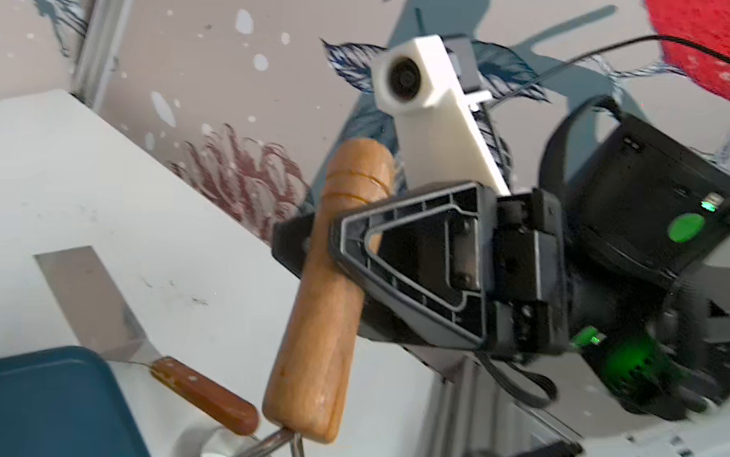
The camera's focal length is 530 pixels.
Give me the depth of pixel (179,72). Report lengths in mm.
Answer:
810 mm
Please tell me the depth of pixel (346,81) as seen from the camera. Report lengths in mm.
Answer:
755 mm
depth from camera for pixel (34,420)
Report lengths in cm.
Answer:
39.4 cm
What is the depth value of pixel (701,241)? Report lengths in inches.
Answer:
12.1 in
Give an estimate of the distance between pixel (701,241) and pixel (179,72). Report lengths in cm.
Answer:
71.5 cm
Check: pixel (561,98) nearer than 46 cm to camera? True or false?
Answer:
False
